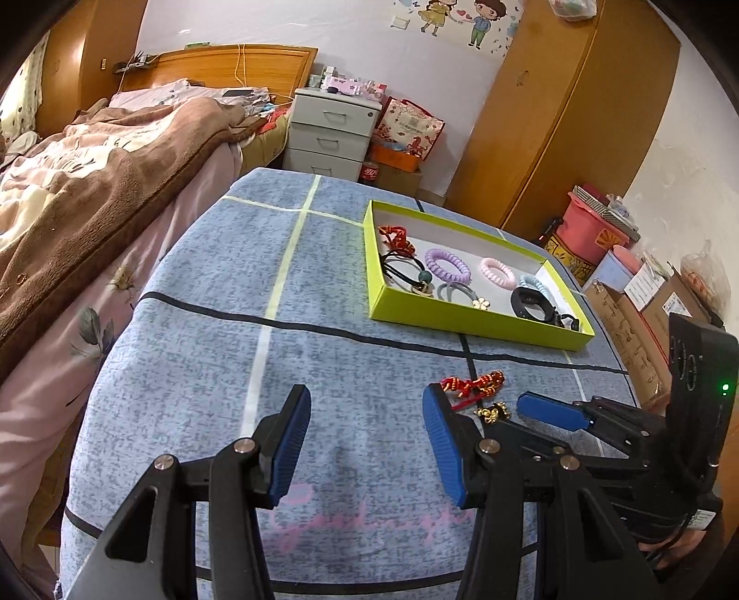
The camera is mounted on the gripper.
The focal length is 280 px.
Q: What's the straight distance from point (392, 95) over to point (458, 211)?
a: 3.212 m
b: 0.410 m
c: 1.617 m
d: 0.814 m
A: d
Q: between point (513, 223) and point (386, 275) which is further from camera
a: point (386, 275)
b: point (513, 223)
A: b
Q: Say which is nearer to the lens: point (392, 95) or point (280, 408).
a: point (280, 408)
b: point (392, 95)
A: a
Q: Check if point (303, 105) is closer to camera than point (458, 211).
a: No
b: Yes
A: b
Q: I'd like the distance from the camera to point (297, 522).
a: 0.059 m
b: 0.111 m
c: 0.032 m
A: b
